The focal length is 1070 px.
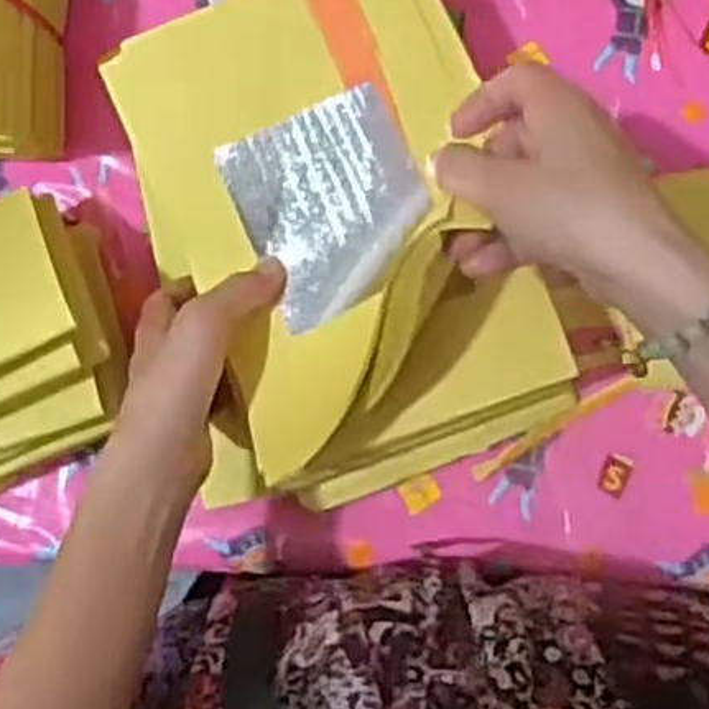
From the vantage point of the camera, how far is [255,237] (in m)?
0.535

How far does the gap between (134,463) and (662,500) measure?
0.305m

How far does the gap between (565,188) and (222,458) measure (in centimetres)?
28.9

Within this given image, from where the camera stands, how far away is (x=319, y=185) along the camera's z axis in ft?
1.746

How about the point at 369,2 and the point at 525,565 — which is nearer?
the point at 369,2

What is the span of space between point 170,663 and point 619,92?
0.403 m

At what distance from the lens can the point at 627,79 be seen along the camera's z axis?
627 millimetres

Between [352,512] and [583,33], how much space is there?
30.9 centimetres

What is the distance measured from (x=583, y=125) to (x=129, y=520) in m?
0.246

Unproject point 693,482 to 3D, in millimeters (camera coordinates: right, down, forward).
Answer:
(182, 67, 611)

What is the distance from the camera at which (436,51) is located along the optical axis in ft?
1.747

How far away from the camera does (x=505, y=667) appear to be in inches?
17.35

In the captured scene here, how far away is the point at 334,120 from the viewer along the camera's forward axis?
1.739ft

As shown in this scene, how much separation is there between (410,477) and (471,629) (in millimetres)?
154

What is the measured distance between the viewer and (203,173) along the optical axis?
539 millimetres

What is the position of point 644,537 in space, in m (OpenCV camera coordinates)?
(0.157, 0.097, 0.618)

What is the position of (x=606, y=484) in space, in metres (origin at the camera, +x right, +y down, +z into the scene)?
(0.137, 0.069, 0.618)

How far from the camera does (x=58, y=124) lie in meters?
0.619

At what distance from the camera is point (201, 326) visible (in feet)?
1.613
